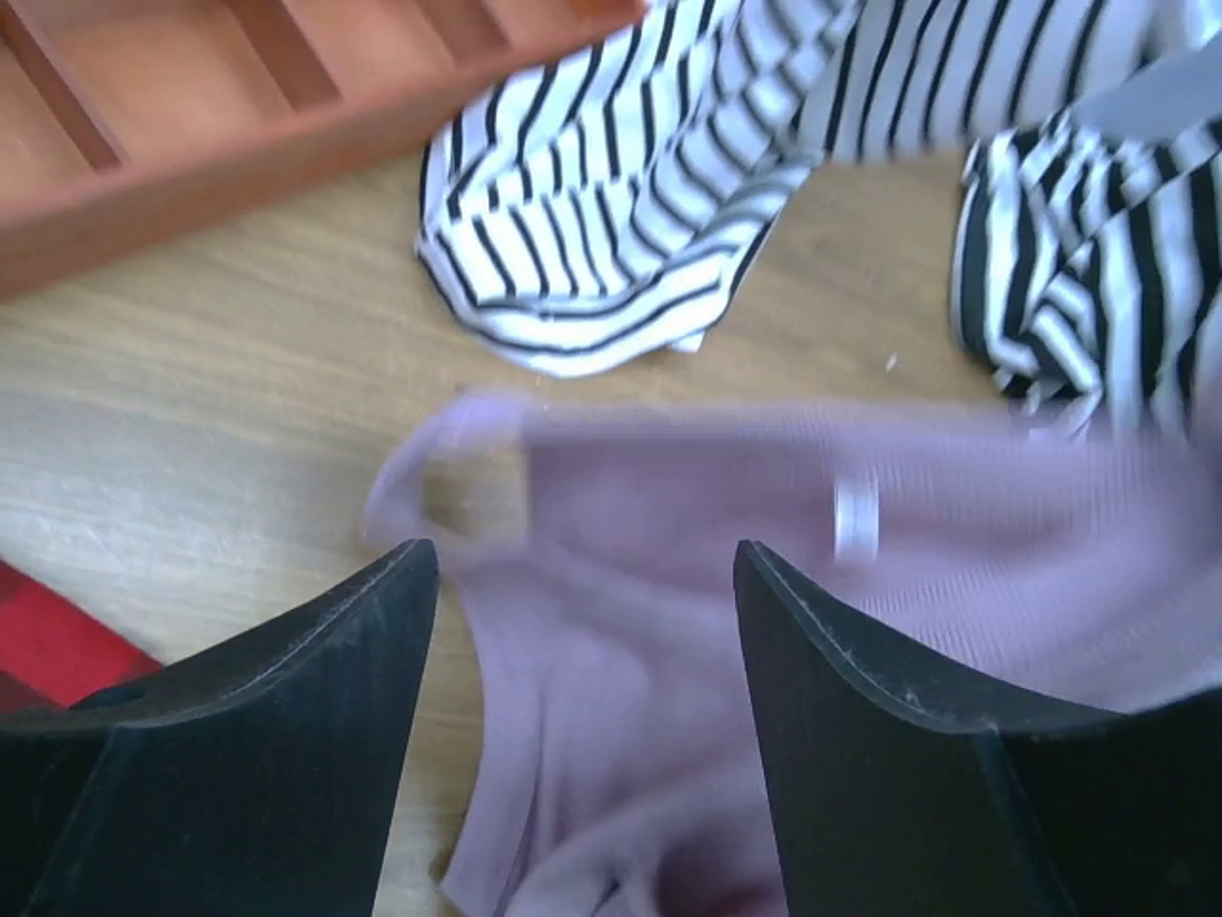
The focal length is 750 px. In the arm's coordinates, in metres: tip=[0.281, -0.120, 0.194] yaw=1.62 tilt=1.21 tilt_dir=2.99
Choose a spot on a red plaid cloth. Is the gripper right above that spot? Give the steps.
Red plaid cloth: pixel (62, 658)
Going straight down, the gripper lands at: (391, 622)
Gap right in the image ~ -0.104 m
Gap up in the image ~ -0.017 m
Image right, in the arm's axes = (cos(yaw), sin(yaw)) = (cos(1.62), sin(1.62)) = (-0.049, 0.999)
Image up, in the arm's axes = (-sin(yaw), cos(yaw)) = (-0.999, -0.049)
Move = gap right * image right + gap up * image up = -0.104 * (-0.049, 0.999) + (-0.017) * (-0.999, -0.049) = (0.022, -0.103) m
New position = tip + move = (0.281, -0.120) + (0.022, -0.103) = (0.303, -0.223) m
Length of the move = sqrt(0.022**2 + (-0.103)**2) = 0.105 m
Lined up (within 0.02 m)? 0.105 >= 0.02, so no
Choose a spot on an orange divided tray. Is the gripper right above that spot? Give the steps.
Orange divided tray: pixel (159, 119)
Going straight down, the gripper lands at: (391, 622)
Gap right in the image ~ -0.109 m
Gap up in the image ~ 0.191 m
Image right, in the arm's axes = (cos(yaw), sin(yaw)) = (cos(1.62), sin(1.62)) = (-0.049, 0.999)
Image up, in the arm's axes = (-sin(yaw), cos(yaw)) = (-0.999, -0.049)
Move = gap right * image right + gap up * image up = -0.109 * (-0.049, 0.999) + 0.191 * (-0.999, -0.049) = (-0.185, -0.118) m
New position = tip + move = (0.281, -0.120) + (-0.185, -0.118) = (0.096, -0.238) m
Length of the move = sqrt((-0.185)**2 + (-0.118)**2) = 0.219 m
Lined up (within 0.02 m)? 0.219 >= 0.02, so no
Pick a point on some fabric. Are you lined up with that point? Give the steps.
Fabric: pixel (604, 199)
Going straight down, the gripper lands at: (391, 622)
Gap right in the image ~ 0.076 m
Gap up in the image ~ 0.199 m
Image right, in the arm's axes = (cos(yaw), sin(yaw)) = (cos(1.62), sin(1.62)) = (-0.049, 0.999)
Image up, in the arm's axes = (-sin(yaw), cos(yaw)) = (-0.999, -0.049)
Move = gap right * image right + gap up * image up = 0.076 * (-0.049, 0.999) + 0.199 * (-0.999, -0.049) = (-0.203, 0.066) m
New position = tip + move = (0.281, -0.120) + (-0.203, 0.066) = (0.078, -0.054) m
Length of the move = sqrt((-0.203)**2 + 0.066**2) = 0.213 m
Lined up (within 0.02 m)? 0.213 >= 0.02, so no
